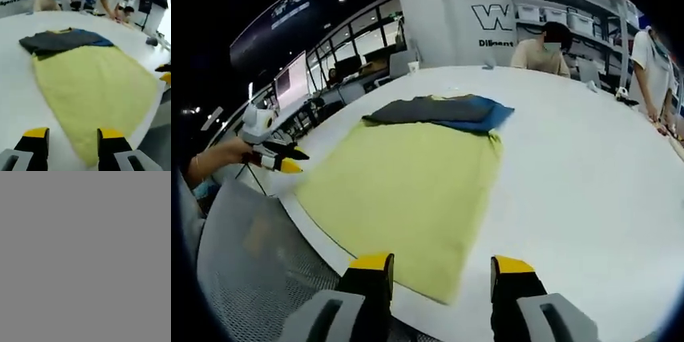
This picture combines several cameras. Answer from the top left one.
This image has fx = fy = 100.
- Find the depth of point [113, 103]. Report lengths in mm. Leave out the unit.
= 204
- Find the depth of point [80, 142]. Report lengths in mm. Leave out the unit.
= 138
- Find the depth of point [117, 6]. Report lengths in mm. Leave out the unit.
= 1274
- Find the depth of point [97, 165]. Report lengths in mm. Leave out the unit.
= 118
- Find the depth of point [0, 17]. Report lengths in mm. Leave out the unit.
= 1279
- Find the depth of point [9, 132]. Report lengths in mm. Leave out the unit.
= 110
